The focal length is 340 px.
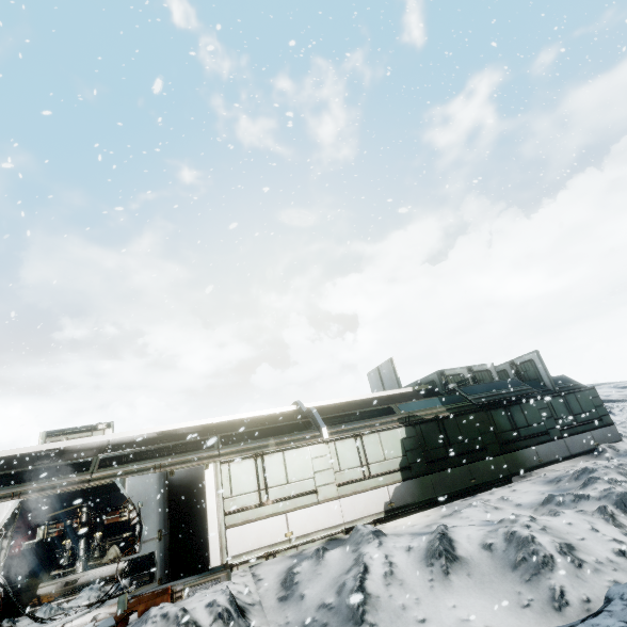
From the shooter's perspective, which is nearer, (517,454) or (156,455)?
(517,454)

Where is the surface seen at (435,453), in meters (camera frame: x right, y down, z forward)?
(4.63, 5.39, 12.89)

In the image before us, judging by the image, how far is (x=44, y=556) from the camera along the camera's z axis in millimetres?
14762

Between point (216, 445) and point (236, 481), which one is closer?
point (236, 481)

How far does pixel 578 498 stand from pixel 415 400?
6348mm

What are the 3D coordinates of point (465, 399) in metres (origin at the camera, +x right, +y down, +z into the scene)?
(6.86, 3.97, 15.31)

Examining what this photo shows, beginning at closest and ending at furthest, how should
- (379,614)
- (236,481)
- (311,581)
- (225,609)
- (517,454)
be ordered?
(379,614) < (225,609) < (311,581) < (236,481) < (517,454)

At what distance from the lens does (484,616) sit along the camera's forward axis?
19.7 feet

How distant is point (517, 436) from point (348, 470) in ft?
25.7

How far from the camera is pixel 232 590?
8.09 metres

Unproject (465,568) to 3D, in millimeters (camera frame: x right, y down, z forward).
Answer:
(3217, 5440, 7211)

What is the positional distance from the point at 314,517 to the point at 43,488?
777 centimetres

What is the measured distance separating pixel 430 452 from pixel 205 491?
8.06 meters

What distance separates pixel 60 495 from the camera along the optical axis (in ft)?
48.9

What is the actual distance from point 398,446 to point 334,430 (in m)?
2.42

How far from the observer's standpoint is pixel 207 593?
7.58 m

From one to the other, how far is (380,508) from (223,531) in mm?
5071

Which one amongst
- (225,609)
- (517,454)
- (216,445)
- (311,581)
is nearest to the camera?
(225,609)

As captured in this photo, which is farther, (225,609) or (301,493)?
(301,493)

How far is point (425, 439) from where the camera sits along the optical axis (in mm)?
13027

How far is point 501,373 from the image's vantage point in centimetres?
1927

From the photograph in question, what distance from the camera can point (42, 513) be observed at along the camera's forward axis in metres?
15.3

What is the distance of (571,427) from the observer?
15.3 metres
